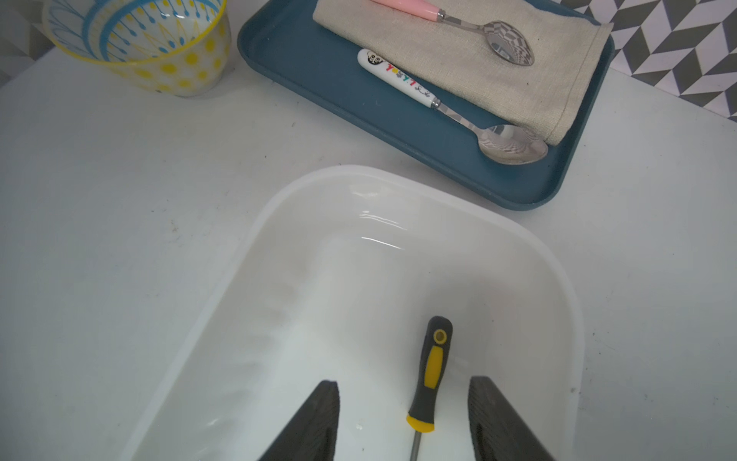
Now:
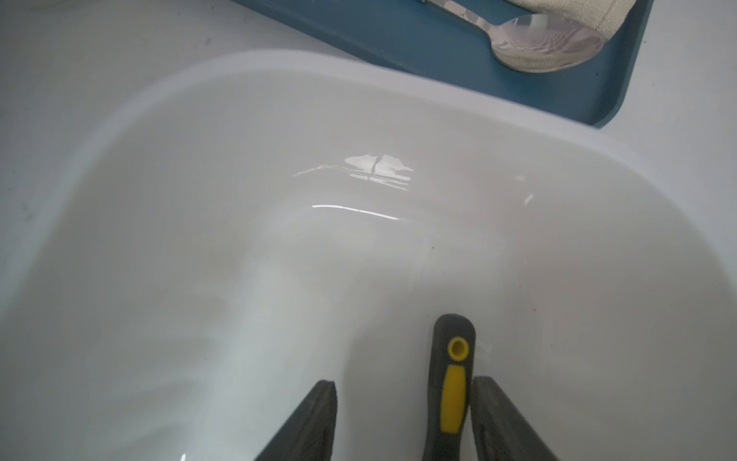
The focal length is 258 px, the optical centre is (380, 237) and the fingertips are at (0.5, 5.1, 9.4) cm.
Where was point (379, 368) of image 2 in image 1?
[390, 344]
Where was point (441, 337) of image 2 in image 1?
[430, 329]
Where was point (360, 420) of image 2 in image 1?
[375, 376]
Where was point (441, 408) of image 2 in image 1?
[425, 372]
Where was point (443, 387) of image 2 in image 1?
[428, 359]
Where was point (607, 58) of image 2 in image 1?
[556, 155]
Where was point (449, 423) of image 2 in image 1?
[430, 382]
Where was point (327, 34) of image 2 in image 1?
[373, 131]
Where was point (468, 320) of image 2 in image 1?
[449, 320]
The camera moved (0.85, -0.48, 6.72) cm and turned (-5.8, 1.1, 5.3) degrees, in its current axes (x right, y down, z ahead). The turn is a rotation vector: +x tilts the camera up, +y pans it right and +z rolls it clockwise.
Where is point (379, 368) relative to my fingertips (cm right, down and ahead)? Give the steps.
Same point in image 1: (390, 344)
Lens distortion: small
With the camera's turn undone = (390, 344) rotated by (5.8, -1.1, -5.3) degrees = (393, 313)
Shift in y = 313 - 368 = -55 px
Pixels from centre = 313 - 237 = 76 px
Depth = (focal length × move down - pixels from centre × move ahead) / shift = (258 × (-0.48) - 76 × 6.72) / (-55) = (-123.84 - 510.72) / (-55) = -634.56 / (-55) = 11.5 cm
Right of the camera ≈ -0.1 cm
Down from the camera ≈ 5.5 cm
From the fingertips = (right, down, depth) - fingertips = (-0.1, 5.5, 11.5) - (0.5, 5.1, 9.4) = (-0.6, 0.4, 2.1) cm
Would closing now pinch that exact spot? no
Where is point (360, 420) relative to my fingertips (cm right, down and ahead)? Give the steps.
Same point in image 1: (375, 376)
Lens distortion: small
With the camera's turn undone = (375, 376) rotated by (5.8, -1.1, -5.3) degrees = (381, 344)
Shift in y = 344 - 420 = -76 px
Pixels from centre = 344 - 237 = 107 px
Depth = (focal length × move down - pixels from centre × move ahead) / shift = (258 × (-0.48) - 107 × 6.72) / (-76) = (-123.84 - 719.04) / (-76) = -842.88 / (-76) = 11.1 cm
Right of the camera ≈ -0.9 cm
Down from the camera ≈ 7.4 cm
From the fingertips = (right, down, depth) - fingertips = (-0.9, 7.4, 11.1) - (0.5, 5.1, 9.4) = (-1.4, 2.3, 1.7) cm
Would closing now pinch that exact spot? no
